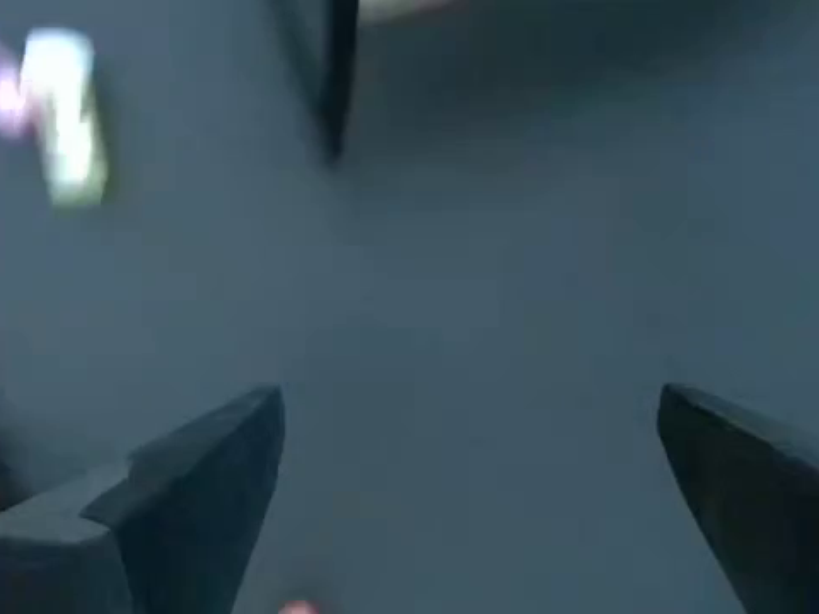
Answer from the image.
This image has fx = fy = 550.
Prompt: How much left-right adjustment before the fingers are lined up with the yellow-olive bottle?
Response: I'd say 18.0 cm left.

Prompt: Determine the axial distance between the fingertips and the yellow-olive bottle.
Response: Still 17.9 cm.

